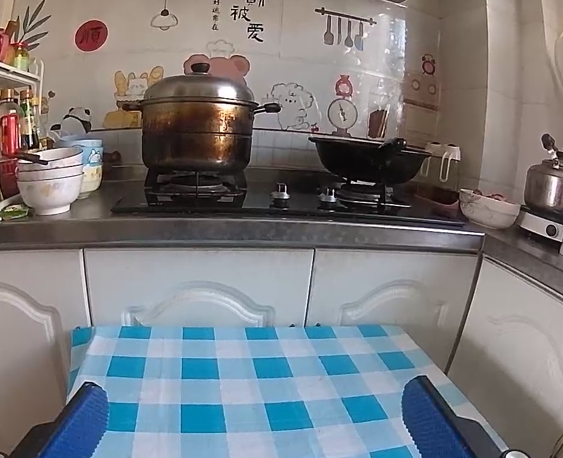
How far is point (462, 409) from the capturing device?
1.541 feet

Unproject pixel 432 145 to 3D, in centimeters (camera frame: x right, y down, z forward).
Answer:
(50.3, -29.1, 113.6)

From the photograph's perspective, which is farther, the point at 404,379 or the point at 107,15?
the point at 107,15

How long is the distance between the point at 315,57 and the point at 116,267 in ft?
2.91

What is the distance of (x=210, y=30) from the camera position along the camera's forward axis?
0.99 m

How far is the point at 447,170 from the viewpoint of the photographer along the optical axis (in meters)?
1.04

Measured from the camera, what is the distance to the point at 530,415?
1.772 feet

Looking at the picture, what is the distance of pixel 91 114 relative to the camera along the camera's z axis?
0.97 m

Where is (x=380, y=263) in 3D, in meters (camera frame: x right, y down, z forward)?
(0.195, 0.065, 0.705)

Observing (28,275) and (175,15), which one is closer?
(28,275)

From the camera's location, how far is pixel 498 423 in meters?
0.62

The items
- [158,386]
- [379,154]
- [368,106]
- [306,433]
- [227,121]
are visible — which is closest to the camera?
[306,433]

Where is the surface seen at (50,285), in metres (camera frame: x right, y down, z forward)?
(-0.415, 0.091, 0.561)

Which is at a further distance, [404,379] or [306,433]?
[404,379]

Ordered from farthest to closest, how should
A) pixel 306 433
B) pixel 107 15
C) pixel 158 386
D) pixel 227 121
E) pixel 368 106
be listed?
pixel 368 106 → pixel 107 15 → pixel 227 121 → pixel 158 386 → pixel 306 433

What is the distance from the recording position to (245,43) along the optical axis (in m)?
1.03

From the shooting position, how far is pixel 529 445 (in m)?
0.52

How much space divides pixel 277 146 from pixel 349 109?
0.28 meters

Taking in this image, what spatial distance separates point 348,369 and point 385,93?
0.95 metres

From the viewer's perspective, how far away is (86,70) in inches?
36.62

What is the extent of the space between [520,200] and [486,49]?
1.640 ft

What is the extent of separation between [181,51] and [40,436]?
3.676 ft

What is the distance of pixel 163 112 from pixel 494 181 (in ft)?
3.23
